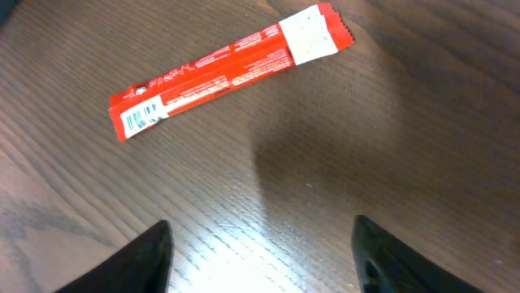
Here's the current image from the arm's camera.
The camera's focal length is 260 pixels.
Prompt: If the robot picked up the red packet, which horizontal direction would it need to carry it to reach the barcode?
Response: left

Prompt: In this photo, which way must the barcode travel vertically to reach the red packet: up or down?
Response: up

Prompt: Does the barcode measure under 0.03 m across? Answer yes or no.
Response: yes

